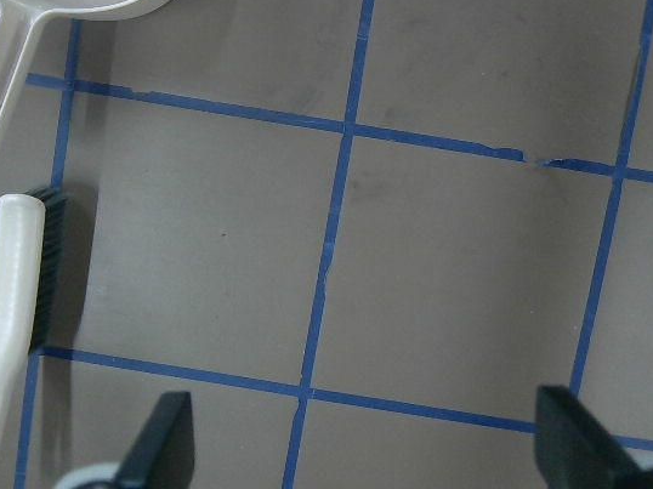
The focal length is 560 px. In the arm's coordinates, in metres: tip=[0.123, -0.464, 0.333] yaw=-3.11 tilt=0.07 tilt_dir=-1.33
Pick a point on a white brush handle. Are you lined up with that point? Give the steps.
White brush handle: at (16, 257)
Spot straight below the gripper: (340, 255)
Offset right in the image ≈ -0.257 m
Offset up in the image ≈ 0.010 m
Image right, in the arm's axes = (cos(yaw), sin(yaw)) = (cos(-3.11), sin(-3.11)) = (-1.000, -0.032)
Image up, in the arm's axes = (-sin(yaw), cos(yaw)) = (0.032, -1.000)
Move = offset right × image right + offset up × image up = -0.257 × (-1.000, -0.032) + 0.010 × (0.032, -1.000) = (0.257, -0.002) m
Goal = tip + move = (0.123, -0.464) + (0.257, -0.002) = (0.380, -0.466) m
Length of the move = √(0.257² + (-0.002)²) = 0.257 m
Lined up (within 0.02 m)? 0.257 ≥ 0.02, so no
